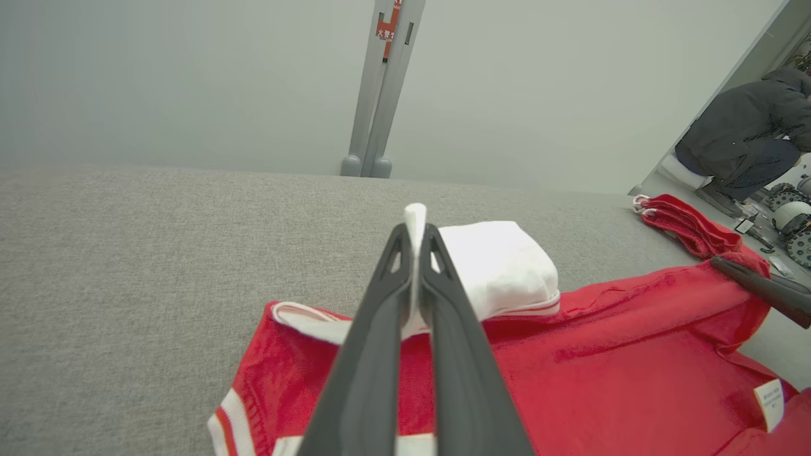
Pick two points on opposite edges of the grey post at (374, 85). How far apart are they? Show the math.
Physical span ≈ 7.6 cm
Edge pixels: (360, 83), (400, 91)
Span in pixels = √((400 - 360)² + (91 - 83)²) = 41 px
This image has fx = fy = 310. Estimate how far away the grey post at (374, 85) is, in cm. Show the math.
Distance from the camera = focal length × physical span / span in pixels = 310 × 7.6 / 41 = 57.5 cm
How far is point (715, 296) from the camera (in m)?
0.257
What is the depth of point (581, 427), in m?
0.180
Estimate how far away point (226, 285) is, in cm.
19.1
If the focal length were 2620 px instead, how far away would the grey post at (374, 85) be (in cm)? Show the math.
Distance from the camera = focal length × physical span / span in pixels = 2620 × 7.6 / 41 = 485.7 cm
